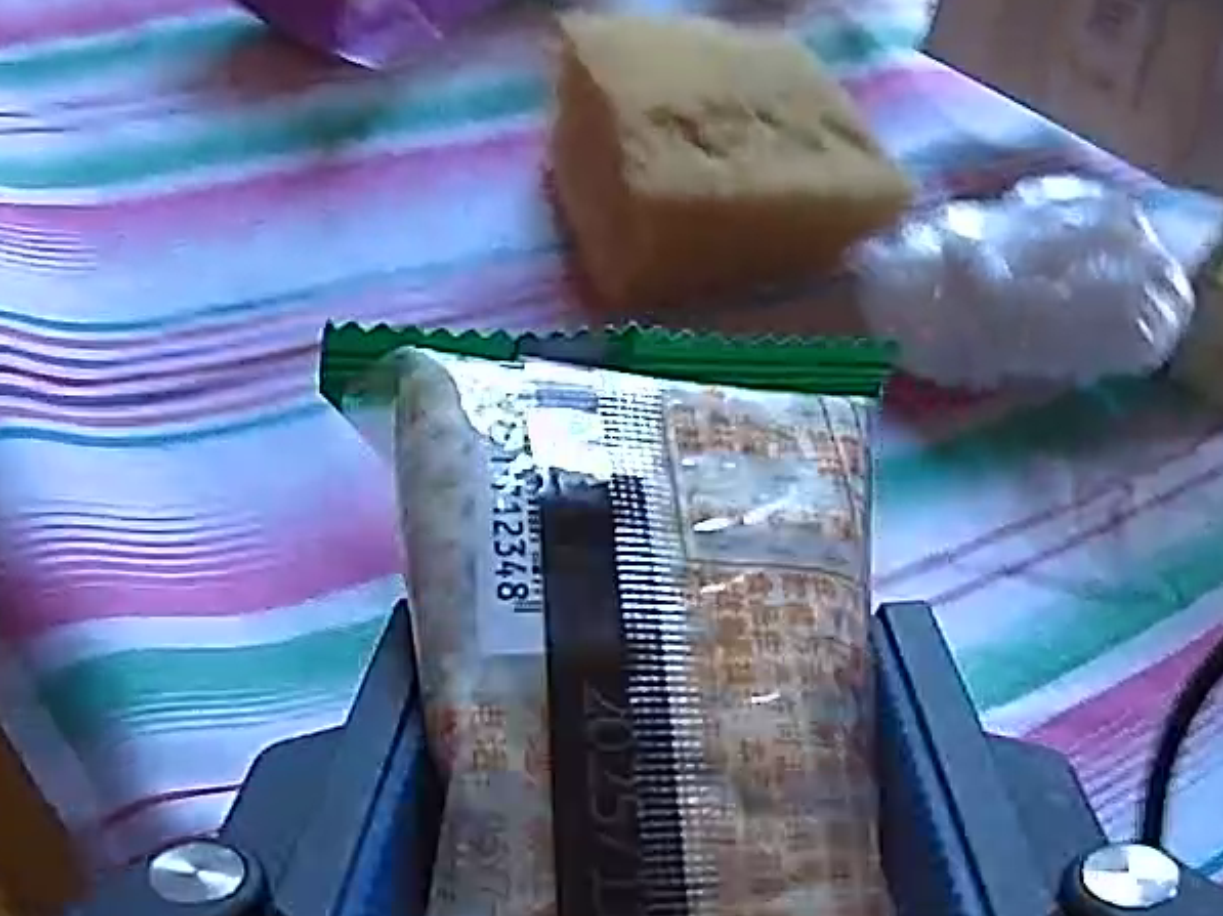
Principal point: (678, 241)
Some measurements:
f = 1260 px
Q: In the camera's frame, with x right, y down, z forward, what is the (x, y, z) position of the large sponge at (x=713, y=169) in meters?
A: (0.011, -0.026, 0.256)
